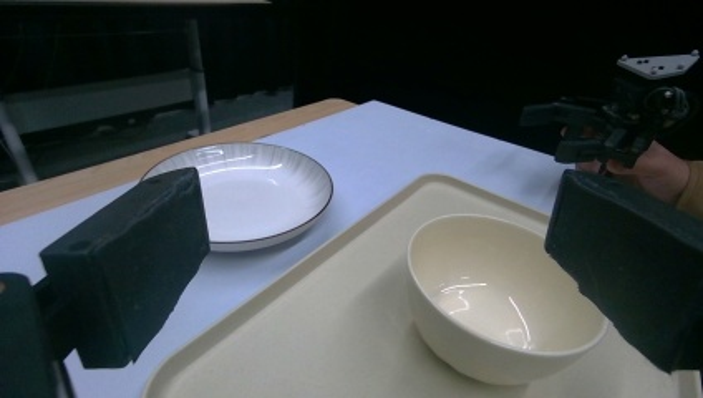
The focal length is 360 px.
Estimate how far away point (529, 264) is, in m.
0.270
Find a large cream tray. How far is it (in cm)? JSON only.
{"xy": [320, 339], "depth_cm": 24.6}
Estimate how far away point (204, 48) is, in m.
2.132
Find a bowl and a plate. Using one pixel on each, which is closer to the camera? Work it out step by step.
Bowl: pixel (508, 324), depth ≈ 26.8 cm
Plate: pixel (264, 183), depth ≈ 40.1 cm
Compare the depths: 26.8 < 40.1
Answer: bowl
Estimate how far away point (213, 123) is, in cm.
208.4
